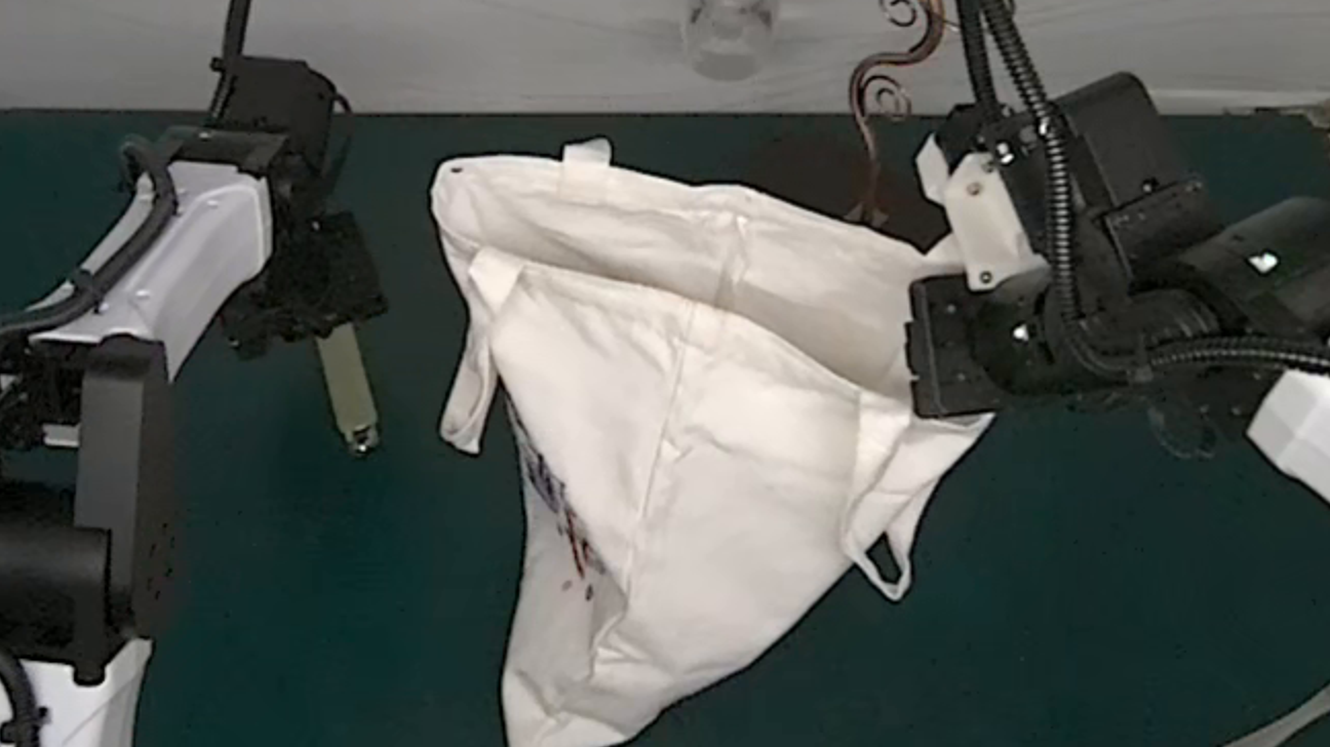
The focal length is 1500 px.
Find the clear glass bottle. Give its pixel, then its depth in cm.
(731, 27), 102.7 cm
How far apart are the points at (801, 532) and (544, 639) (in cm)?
19.0
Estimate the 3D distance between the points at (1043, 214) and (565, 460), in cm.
29.8
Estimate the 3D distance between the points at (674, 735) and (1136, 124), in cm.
48.1
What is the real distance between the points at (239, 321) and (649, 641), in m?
0.337
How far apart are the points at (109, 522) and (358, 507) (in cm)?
43.6
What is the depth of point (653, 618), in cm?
80.6
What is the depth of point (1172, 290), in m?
0.541
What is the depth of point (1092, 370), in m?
0.623
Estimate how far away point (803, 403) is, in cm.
75.7
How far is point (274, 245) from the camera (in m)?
0.789
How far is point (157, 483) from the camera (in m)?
0.611
